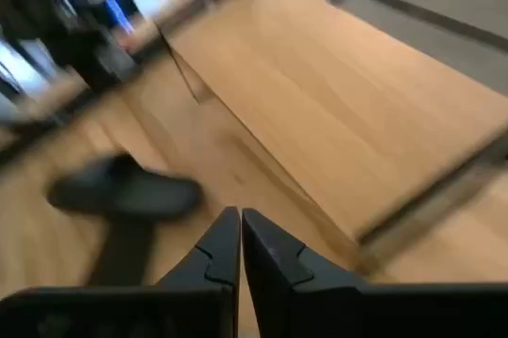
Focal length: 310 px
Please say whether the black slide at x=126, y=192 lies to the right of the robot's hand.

Nope.

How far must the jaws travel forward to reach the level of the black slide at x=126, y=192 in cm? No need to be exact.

Approximately 33 cm.

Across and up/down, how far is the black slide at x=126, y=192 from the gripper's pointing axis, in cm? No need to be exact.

Left 15 cm, down 14 cm.

